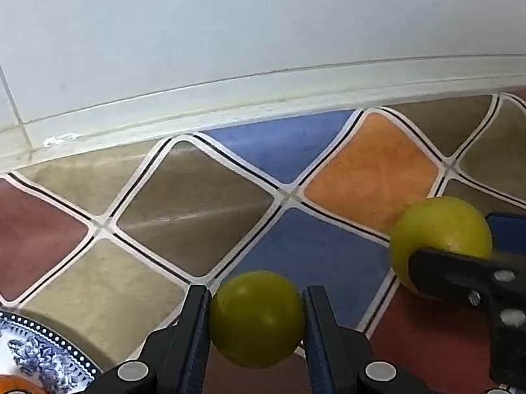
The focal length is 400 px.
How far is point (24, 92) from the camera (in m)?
0.191
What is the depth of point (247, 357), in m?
0.109
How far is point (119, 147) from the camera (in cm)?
20.6
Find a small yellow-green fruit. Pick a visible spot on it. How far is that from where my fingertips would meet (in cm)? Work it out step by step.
Where the fingertips would meet: at (254, 300), depth ≈ 13.1 cm
Small yellow-green fruit: at (256, 328), depth ≈ 10.7 cm
Forward = object depth - fingertip depth = 10.7 - 13.1 = -2.4 cm
Right of the fingertips ≈ 0.1 cm
Down from the fingertips ≈ 0.2 cm
Straight-line distance = √(forward² + right² + down²) = √((-2.4)² + 0.1² + 0.2²) = 2.4 cm
